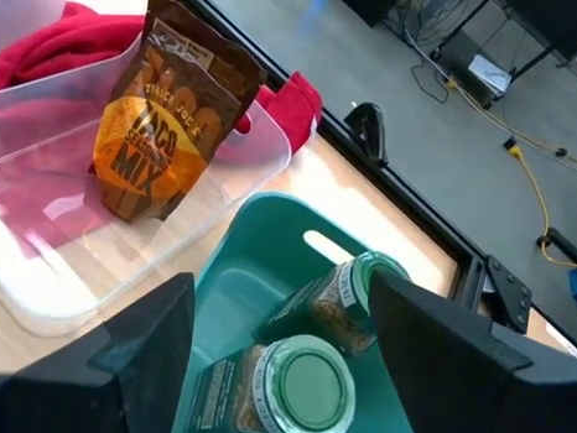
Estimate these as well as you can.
[INFO] the brown pouch distance (gripper tips): 0.161 m
